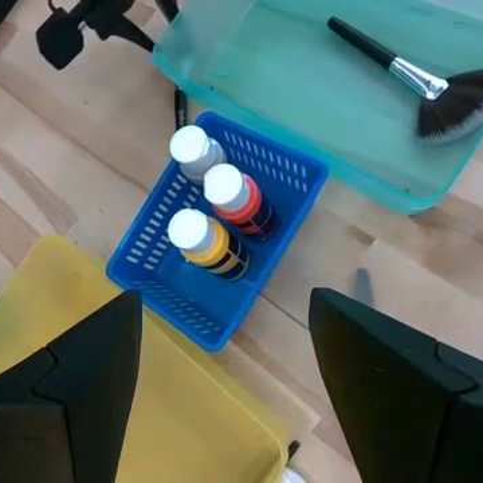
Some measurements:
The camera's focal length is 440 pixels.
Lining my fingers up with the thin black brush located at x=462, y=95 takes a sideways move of 18.8 cm right.
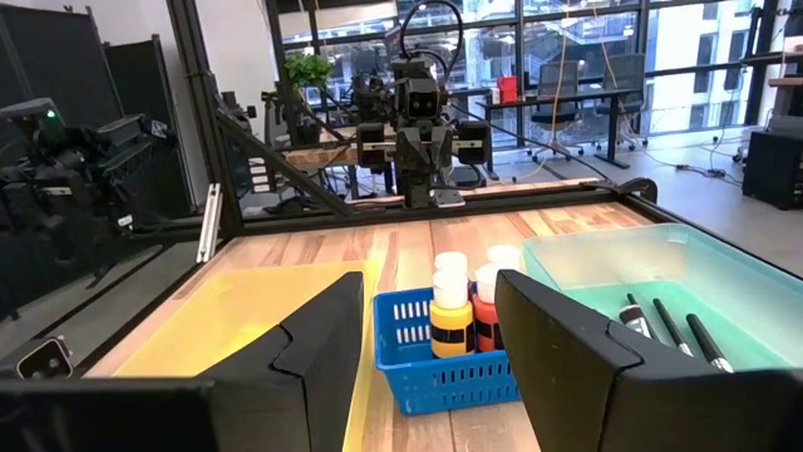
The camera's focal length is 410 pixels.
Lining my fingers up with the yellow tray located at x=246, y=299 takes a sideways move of 18.5 cm left.
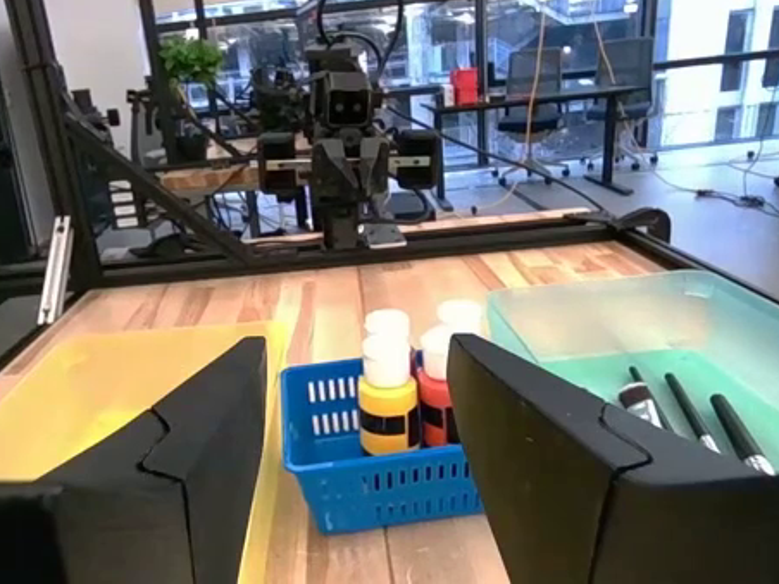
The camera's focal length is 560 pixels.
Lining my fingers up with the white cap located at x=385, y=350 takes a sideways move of 2.8 cm right.
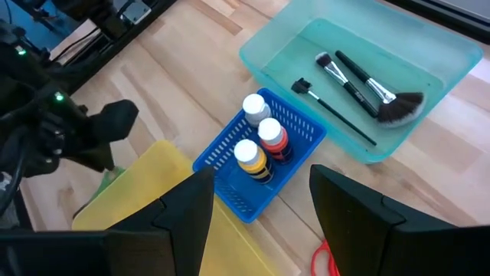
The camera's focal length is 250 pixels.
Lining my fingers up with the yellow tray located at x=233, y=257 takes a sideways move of 2.4 cm left.
